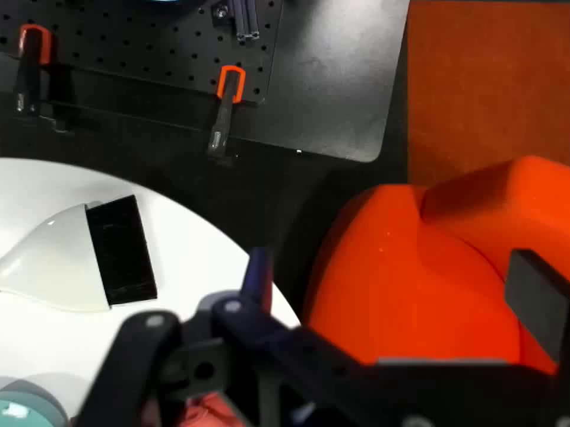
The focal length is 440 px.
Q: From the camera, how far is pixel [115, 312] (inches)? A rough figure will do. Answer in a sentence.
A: The picture puts pixel [115, 312] at a depth of 25 in.
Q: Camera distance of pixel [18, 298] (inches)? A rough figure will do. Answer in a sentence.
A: The distance between the camera and pixel [18, 298] comes out to 24 in.
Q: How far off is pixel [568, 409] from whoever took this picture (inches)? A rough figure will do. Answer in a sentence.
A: Along the camera's viewing axis, pixel [568, 409] is 3 in out.
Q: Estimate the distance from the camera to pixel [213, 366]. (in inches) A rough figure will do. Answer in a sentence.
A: The range from the camera to pixel [213, 366] is 5 in.
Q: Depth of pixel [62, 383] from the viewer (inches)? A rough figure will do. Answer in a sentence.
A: Judging by eye, pixel [62, 383] is 25 in from the camera.
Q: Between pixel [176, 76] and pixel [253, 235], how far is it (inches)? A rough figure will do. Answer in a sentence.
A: Measured in 3D, the distance from pixel [253, 235] to pixel [176, 76] is 39 in.
